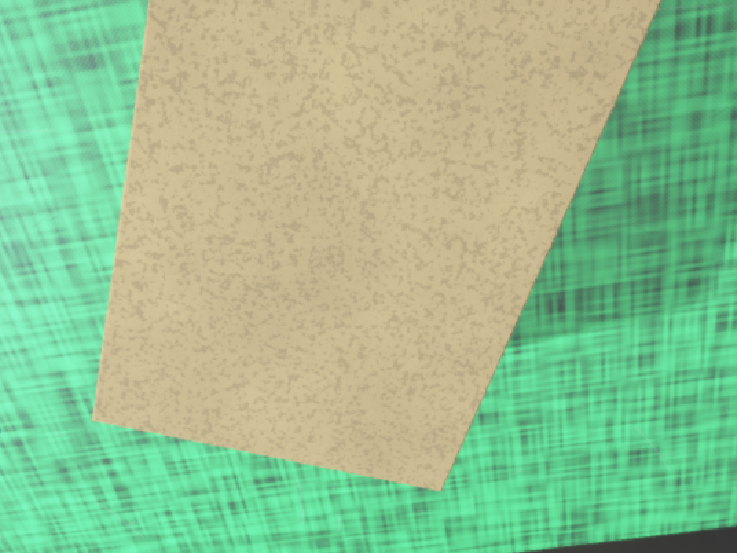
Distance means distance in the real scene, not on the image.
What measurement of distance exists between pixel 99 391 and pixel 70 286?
0.280ft

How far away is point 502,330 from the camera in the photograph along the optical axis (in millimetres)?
232

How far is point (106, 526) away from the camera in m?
0.377

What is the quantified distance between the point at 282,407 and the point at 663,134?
0.586 feet

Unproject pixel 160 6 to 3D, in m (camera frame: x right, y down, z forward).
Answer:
(-0.053, -0.069, 0.182)

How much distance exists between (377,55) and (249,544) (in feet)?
0.945

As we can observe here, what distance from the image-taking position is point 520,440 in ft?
1.164

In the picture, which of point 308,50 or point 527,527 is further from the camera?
point 527,527

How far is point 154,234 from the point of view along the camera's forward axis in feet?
0.698

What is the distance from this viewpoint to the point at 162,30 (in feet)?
0.606

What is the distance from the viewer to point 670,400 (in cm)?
34.5

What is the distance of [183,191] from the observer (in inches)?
8.12

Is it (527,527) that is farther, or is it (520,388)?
(527,527)

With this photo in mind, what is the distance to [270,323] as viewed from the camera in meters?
0.229

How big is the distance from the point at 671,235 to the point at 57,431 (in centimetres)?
29.4

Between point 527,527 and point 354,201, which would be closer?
point 354,201

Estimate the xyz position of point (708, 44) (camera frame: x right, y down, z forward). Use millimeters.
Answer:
(125, -85, 266)
